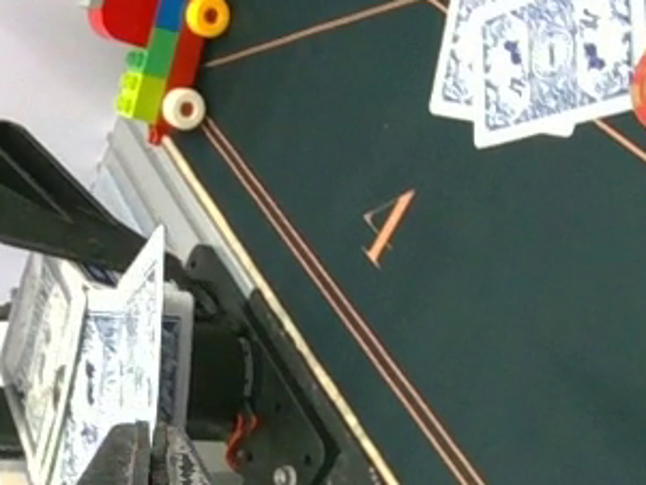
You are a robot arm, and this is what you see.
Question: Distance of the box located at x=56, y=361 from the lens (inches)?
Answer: The box located at x=56, y=361 sits about 10.5 inches away.

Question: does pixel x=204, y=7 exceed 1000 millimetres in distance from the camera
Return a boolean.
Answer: false

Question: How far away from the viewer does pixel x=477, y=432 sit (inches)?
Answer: About 16.8 inches from the camera.

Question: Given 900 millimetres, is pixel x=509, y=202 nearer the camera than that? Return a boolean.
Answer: true

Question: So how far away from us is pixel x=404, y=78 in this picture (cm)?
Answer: It's roughly 49.8 centimetres from the lens.

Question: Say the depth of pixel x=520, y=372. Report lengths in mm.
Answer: Its depth is about 414 millimetres.

